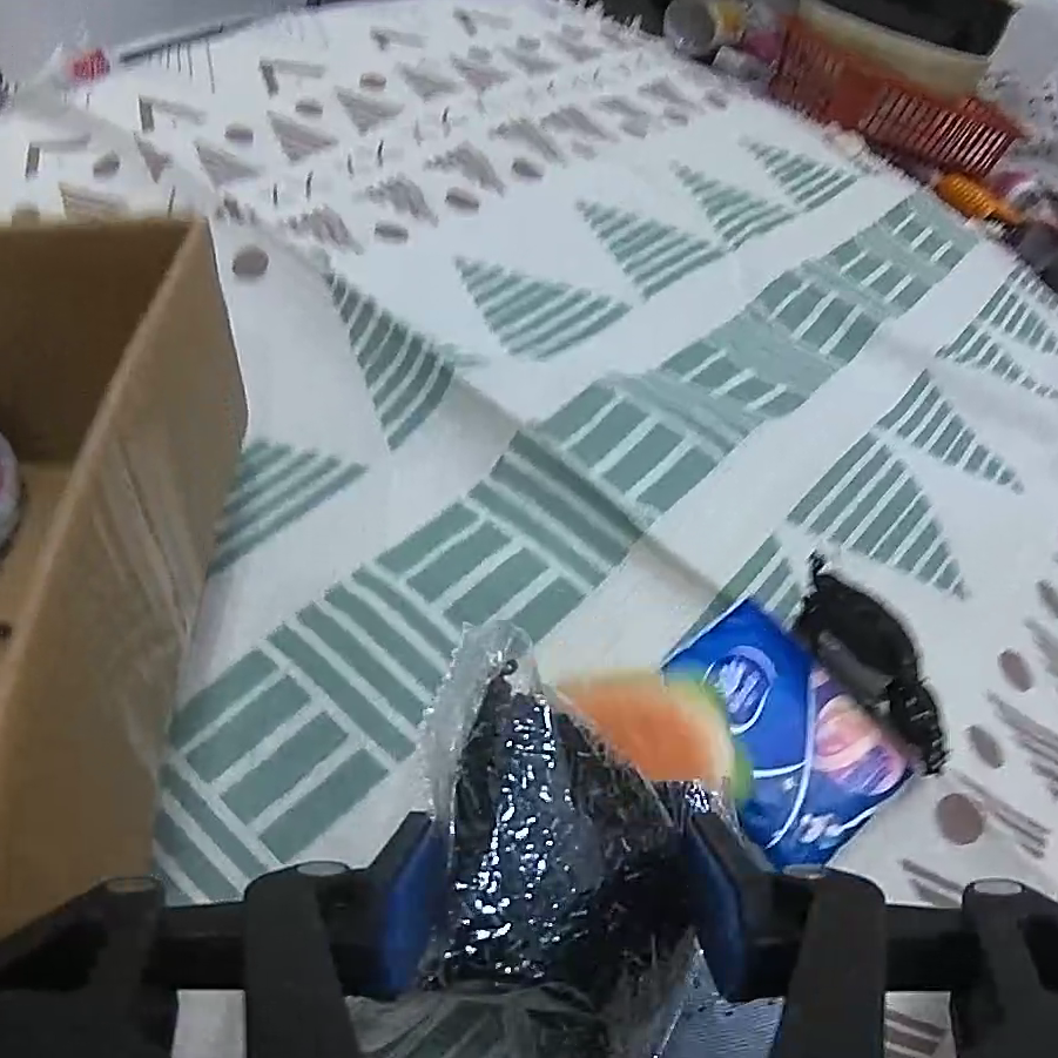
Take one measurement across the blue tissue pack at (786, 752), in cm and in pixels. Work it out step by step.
Real span ≈ 6.8 cm
Opposite edges: (683, 646), (859, 828)
Span in pixels = √((859 − 683)² + (828 − 646)²) = 253 px
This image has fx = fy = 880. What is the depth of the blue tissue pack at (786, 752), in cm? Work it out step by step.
Distance = focal length × real span / span in pixels = 880 × 6.8 / 253 = 23.7 cm
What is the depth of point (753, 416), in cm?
31.6
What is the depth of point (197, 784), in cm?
20.6
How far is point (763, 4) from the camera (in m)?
0.624
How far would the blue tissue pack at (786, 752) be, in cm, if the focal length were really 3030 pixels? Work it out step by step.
Distance = focal length × real span / span in pixels = 3030 × 6.8 / 253 = 81.4 cm
